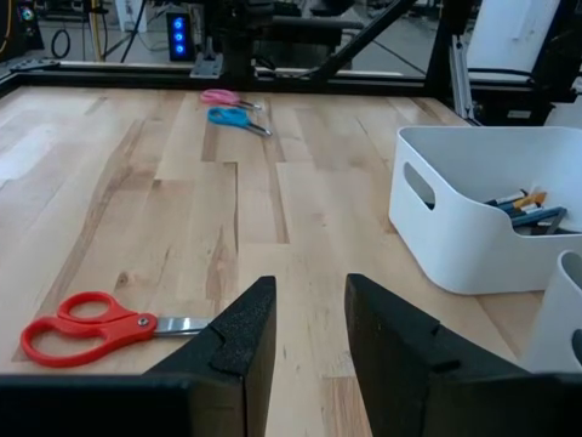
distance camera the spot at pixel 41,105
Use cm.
About 58 cm.

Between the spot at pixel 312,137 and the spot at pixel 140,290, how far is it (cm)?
About 33 cm.

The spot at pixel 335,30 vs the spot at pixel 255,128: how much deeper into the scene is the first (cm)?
About 53 cm.

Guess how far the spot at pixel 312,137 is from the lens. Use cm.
About 53 cm.

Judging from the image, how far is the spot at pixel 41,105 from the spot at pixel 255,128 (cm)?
About 34 cm.

